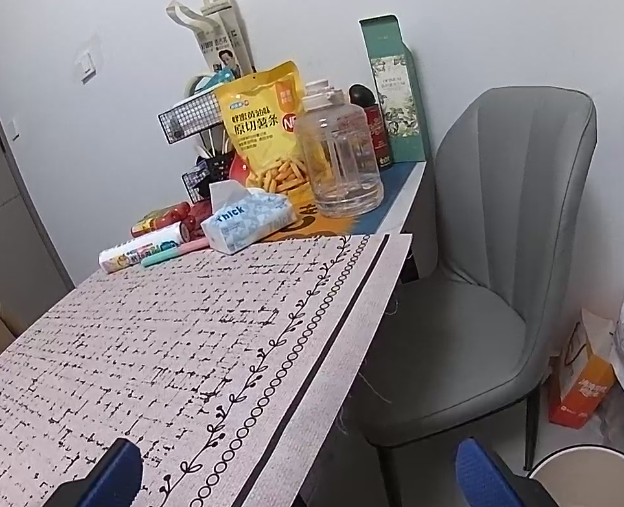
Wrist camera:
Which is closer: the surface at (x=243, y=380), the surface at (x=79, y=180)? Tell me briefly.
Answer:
Looks like the surface at (x=243, y=380).
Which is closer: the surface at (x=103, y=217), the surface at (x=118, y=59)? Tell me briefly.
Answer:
Looks like the surface at (x=118, y=59).
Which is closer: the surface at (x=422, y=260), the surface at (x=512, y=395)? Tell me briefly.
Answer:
Looks like the surface at (x=512, y=395).
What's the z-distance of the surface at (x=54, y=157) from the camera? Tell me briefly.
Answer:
1.495 m, roughly.
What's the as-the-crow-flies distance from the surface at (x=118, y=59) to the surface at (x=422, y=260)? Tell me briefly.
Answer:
I get 1.183 m.
